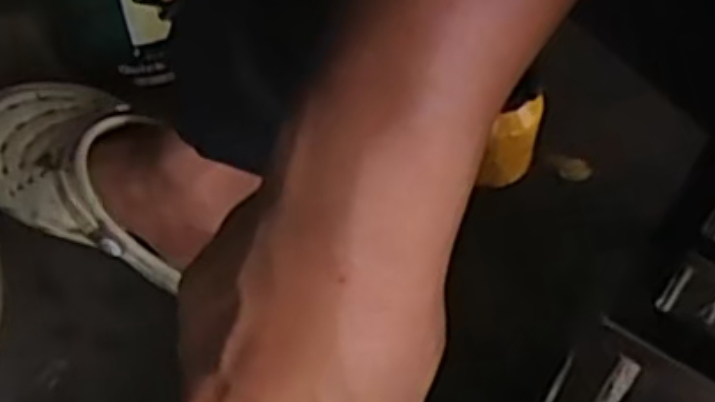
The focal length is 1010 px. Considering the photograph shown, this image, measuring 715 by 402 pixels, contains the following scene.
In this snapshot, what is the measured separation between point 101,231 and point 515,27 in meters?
0.467

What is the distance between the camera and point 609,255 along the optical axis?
71.9 cm

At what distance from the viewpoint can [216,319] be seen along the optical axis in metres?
0.301

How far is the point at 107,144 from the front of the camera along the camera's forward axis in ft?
2.209

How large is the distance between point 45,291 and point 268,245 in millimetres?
483

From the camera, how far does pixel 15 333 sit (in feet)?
2.303

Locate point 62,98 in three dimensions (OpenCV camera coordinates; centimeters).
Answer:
(-22.9, -8.0, 76.4)

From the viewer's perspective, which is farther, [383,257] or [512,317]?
[512,317]

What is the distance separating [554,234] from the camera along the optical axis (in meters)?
0.730

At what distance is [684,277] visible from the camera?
0.452 meters

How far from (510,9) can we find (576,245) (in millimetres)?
485

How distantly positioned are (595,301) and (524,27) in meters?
0.470

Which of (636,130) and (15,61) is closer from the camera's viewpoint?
(636,130)

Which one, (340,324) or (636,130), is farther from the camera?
(636,130)

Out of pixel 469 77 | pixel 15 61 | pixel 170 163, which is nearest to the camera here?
pixel 469 77

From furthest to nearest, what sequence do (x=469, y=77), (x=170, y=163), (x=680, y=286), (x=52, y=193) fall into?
1. (x=52, y=193)
2. (x=170, y=163)
3. (x=680, y=286)
4. (x=469, y=77)

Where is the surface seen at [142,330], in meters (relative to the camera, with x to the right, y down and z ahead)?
(-0.157, 0.094, 0.725)

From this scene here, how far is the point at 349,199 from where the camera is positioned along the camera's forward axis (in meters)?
0.267

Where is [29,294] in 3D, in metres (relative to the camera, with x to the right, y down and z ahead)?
(-0.239, 0.069, 0.715)

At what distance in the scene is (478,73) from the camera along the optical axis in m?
0.264

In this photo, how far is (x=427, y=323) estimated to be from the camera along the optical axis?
28.5 centimetres

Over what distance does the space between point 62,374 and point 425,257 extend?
49.5 cm

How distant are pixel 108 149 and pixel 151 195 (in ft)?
0.198
